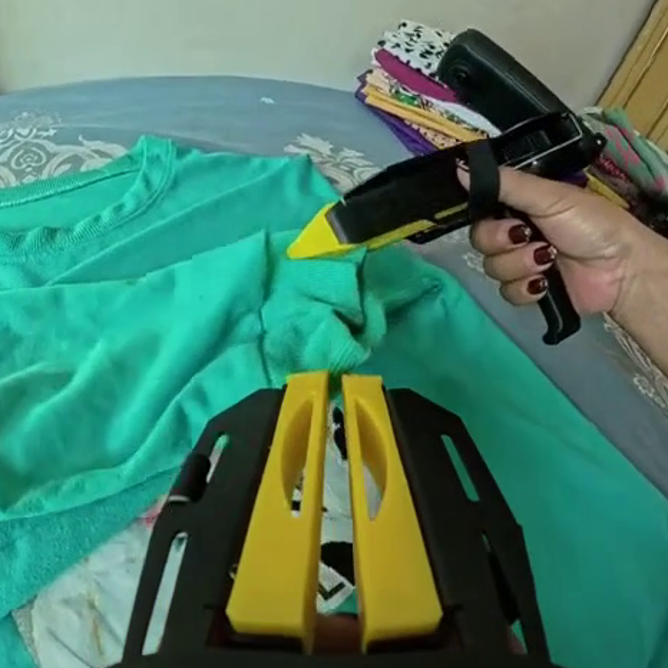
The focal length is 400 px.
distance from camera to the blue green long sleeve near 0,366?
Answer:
196mm
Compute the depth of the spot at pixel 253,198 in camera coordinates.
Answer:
394mm
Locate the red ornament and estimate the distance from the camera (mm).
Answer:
I can't answer that: there isn't a red ornament in the photo.
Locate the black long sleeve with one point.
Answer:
I can't see the black long sleeve here.
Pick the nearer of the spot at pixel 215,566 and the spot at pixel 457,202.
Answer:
the spot at pixel 215,566
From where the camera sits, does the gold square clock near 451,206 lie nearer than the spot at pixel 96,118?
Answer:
I don't see any gold square clock in this image.
